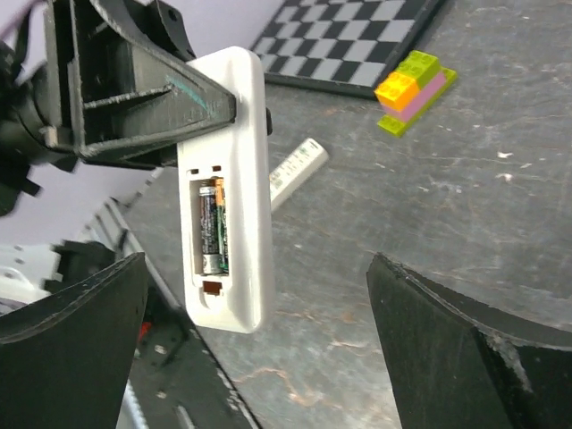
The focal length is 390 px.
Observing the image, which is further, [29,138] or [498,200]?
[498,200]

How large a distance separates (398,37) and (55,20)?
422 mm

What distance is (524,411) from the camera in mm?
65

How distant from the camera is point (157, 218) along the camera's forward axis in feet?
2.09

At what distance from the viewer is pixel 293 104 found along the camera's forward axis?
58.3 cm

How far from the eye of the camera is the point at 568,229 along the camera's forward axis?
0.32 meters

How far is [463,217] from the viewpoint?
0.37 m

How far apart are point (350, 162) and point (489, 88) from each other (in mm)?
162

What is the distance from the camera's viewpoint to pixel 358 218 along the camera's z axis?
430 millimetres

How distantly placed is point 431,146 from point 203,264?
0.32m

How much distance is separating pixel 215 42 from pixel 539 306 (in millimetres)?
661

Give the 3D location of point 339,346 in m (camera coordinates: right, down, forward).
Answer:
(0.050, 0.126, 0.373)

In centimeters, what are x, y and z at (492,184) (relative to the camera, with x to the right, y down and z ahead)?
(19.1, -2.8, 36.9)

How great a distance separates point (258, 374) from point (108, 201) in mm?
521

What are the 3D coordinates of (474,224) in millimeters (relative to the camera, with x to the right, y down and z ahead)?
(170, 9, 361)

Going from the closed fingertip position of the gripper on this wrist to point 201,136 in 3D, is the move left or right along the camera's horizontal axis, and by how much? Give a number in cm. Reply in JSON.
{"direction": "left", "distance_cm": 2.9}

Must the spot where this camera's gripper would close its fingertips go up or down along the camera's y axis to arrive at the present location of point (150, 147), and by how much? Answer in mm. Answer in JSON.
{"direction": "up", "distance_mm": 50}

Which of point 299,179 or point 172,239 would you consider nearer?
point 299,179

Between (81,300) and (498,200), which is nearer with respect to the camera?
(81,300)

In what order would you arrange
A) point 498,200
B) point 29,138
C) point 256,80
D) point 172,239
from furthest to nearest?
point 172,239
point 498,200
point 29,138
point 256,80

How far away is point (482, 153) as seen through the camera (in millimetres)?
389

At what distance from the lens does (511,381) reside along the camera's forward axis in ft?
0.22

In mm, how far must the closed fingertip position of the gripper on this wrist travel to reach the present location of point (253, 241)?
23

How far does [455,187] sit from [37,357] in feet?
1.26

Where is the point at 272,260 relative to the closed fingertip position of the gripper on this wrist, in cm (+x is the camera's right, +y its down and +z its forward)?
(0.5, 0.4, 2.9)

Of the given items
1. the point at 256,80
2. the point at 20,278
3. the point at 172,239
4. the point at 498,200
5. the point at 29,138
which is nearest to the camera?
the point at 256,80

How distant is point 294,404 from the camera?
0.37 m
